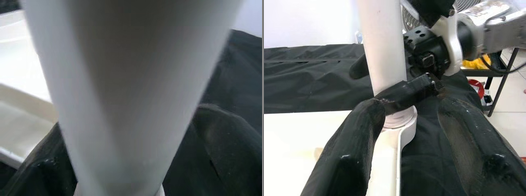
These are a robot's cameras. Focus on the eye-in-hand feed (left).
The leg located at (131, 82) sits 4.9 centimetres from the camera.
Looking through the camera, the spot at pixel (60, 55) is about 5.0 centimetres away.
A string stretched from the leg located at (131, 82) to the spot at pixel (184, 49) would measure 1.9 centimetres.
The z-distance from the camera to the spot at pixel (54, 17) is 4.5 centimetres.
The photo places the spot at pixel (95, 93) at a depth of 5.1 centimetres.
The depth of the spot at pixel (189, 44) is 5.0 centimetres.
